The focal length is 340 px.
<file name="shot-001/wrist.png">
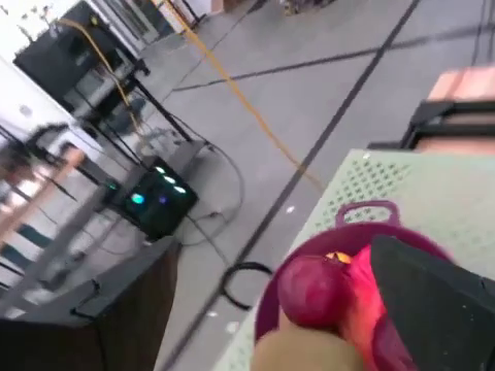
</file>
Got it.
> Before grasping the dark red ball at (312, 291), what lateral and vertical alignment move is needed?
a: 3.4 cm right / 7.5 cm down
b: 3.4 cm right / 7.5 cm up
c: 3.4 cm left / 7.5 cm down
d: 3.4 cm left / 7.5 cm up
a
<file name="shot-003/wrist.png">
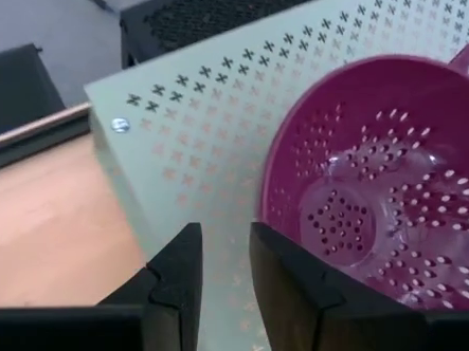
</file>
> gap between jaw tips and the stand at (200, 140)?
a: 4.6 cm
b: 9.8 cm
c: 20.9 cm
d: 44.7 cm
b
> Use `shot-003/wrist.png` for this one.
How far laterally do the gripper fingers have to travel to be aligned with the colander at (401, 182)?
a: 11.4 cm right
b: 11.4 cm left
a
